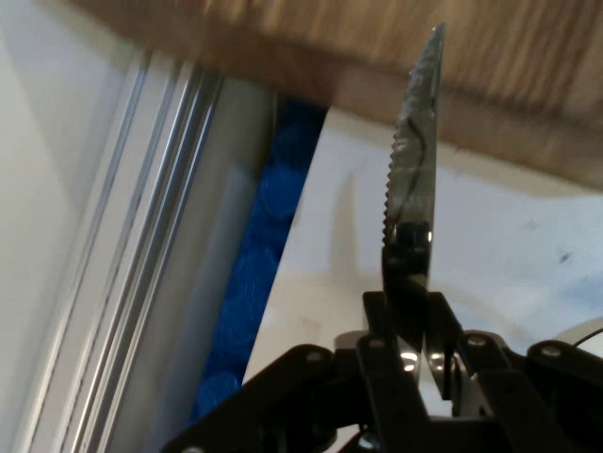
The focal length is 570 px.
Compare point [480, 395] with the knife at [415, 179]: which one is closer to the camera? point [480, 395]
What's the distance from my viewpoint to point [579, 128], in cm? 26.2
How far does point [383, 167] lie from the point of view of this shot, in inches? 16.3
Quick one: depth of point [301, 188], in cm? 61.9
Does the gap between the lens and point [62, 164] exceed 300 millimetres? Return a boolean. true
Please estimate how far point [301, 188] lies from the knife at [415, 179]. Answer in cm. 46.1
